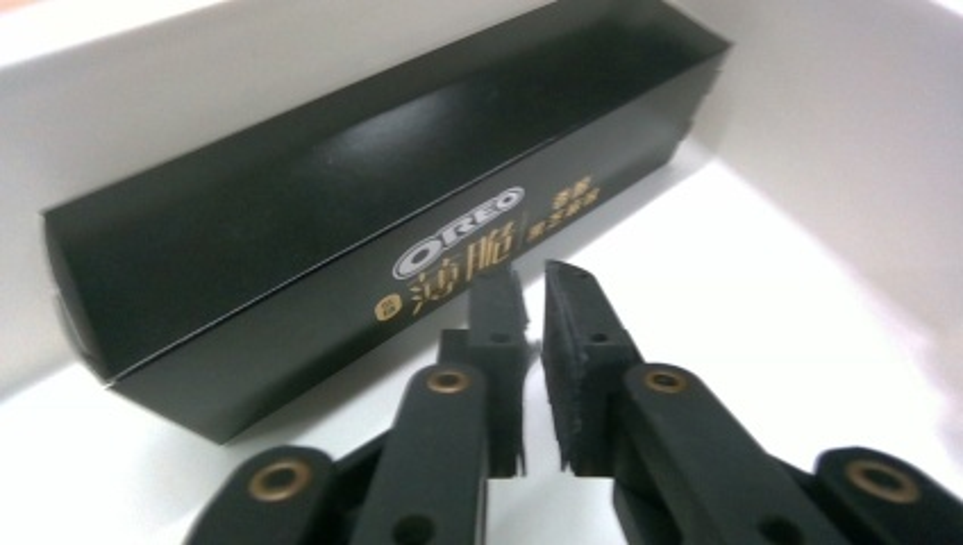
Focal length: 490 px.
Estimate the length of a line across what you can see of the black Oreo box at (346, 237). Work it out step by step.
True span ≈ 18.8 cm
Opposite edges: (79, 349), (706, 88)
Span in pixels = √((706 − 79)² + (349 − 88)²) = 679 px
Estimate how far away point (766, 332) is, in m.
0.166
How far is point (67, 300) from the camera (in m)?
0.101
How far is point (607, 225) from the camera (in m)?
0.184
